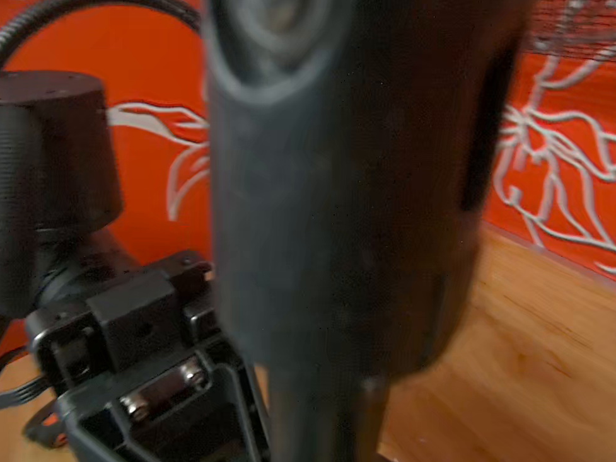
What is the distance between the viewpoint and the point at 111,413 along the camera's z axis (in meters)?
0.15

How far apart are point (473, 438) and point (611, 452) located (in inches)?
4.37

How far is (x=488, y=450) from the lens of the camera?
36.5cm

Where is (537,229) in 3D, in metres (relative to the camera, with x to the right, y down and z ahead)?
(0.327, 0.000, 0.595)

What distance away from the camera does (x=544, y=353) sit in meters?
0.43

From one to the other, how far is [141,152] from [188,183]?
0.08m

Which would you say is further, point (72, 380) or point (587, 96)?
point (587, 96)

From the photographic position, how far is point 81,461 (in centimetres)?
14.6

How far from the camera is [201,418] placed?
0.16 metres

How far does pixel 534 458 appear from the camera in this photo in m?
0.35

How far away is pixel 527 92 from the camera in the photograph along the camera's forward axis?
0.54 meters

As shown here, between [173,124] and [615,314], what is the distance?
62.4 cm

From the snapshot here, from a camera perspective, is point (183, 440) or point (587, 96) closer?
point (183, 440)

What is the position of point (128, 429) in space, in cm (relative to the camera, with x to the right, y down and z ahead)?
(-6.1, 6.3, 14.2)

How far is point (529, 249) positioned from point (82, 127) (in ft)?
1.84

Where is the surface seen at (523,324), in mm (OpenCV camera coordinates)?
(245, 101, 472)

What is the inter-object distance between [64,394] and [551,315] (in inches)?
19.33

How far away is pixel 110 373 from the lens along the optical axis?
158mm

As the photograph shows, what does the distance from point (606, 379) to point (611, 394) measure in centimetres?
1.7

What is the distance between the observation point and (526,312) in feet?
1.60
